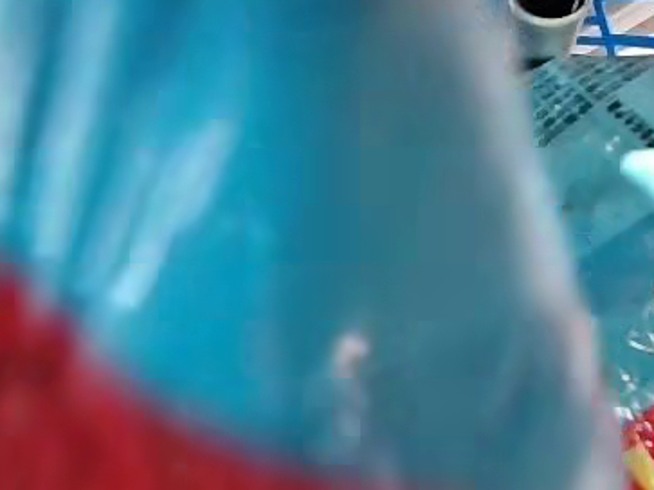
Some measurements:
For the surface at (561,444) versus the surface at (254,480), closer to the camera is the surface at (561,444).
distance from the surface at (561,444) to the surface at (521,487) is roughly 13 millimetres
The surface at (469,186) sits 131 millimetres from the camera.
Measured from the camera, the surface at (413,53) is 139 millimetres away.
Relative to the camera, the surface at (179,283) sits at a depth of 178 millimetres.
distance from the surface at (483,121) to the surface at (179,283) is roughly 103 millimetres
